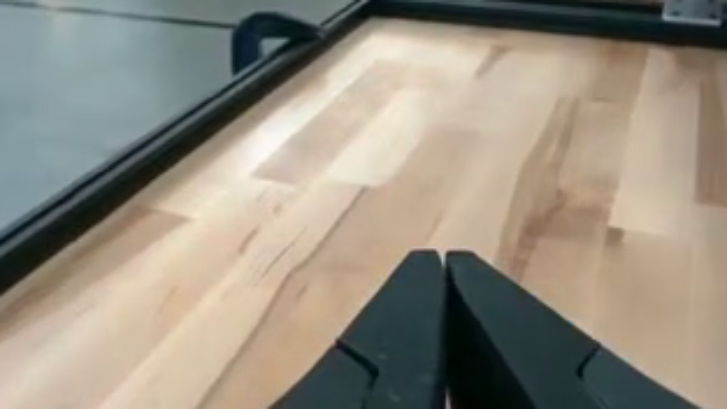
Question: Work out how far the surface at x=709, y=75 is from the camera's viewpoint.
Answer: It's about 59.3 cm away.

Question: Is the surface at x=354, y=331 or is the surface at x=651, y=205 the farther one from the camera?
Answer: The surface at x=651, y=205 is more distant.

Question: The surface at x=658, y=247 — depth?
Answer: It's 40.0 cm away.

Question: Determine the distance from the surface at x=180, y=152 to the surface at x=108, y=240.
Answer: About 9.8 cm, straight-line.

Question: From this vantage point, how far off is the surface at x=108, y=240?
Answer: Around 42.5 cm.

